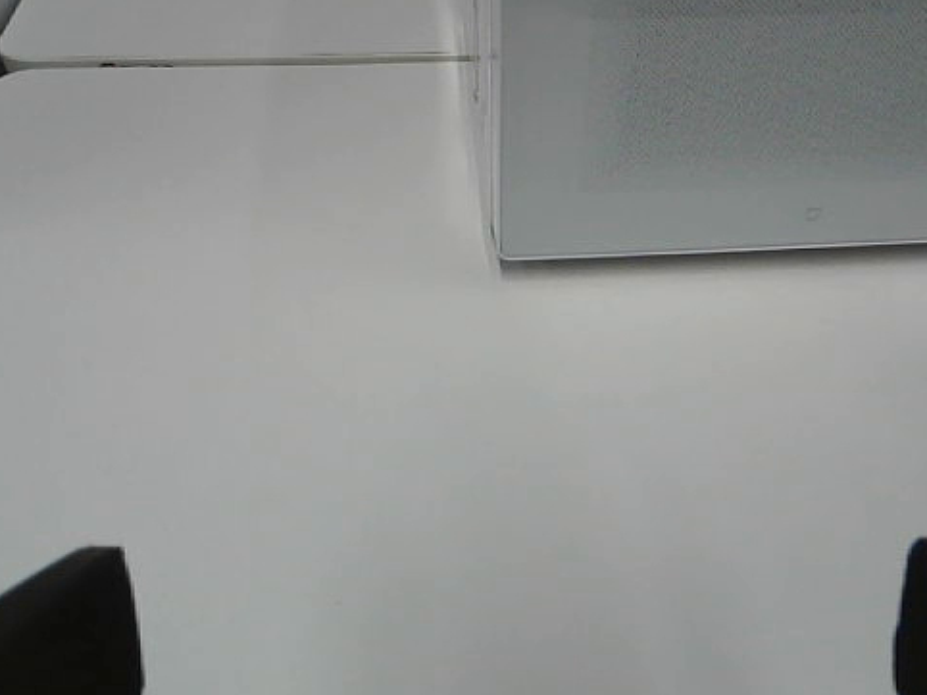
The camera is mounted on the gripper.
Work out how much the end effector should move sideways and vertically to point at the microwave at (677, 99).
Right 7.5 cm; up 3.3 cm
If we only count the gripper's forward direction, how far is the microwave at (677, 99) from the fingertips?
Approximately 34.1 cm
